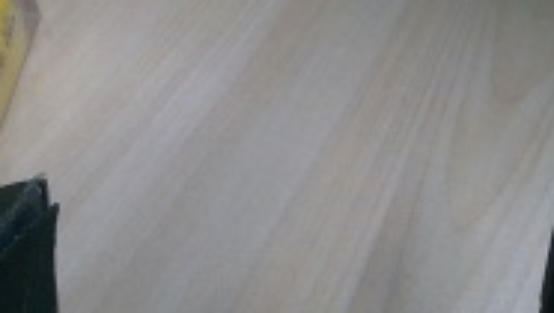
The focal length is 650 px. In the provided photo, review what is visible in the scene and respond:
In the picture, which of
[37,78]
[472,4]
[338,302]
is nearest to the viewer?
[338,302]

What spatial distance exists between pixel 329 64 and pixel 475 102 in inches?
1.61

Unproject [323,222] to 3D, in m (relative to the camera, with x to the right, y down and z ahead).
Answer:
(0.011, 0.016, 0.155)

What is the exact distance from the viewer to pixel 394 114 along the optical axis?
17.4cm

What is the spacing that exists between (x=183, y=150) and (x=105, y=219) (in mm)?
26

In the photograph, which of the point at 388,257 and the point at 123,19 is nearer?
the point at 388,257

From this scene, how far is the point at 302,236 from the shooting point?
153 millimetres

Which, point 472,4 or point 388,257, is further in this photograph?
point 472,4

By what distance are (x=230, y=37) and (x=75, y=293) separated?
8.3 centimetres

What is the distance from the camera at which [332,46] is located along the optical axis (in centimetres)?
18.4

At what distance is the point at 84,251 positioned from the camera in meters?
0.145

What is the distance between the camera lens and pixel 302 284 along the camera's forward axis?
0.146m

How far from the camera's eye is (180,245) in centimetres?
14.8

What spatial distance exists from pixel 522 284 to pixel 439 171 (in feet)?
0.110

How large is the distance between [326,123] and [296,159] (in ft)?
0.046

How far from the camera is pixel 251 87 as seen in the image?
0.174m

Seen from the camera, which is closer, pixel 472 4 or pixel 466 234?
pixel 466 234

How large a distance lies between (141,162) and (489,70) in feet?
0.329

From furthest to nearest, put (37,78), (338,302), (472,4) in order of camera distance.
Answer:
(472,4), (37,78), (338,302)

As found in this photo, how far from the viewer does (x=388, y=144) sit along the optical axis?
169 millimetres

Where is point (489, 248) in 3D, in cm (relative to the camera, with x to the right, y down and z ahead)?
(5.0, 2.2, 15.6)

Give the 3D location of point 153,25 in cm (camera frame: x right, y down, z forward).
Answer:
(-3.5, -3.7, 18.2)

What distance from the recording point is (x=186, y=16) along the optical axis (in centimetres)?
18.5
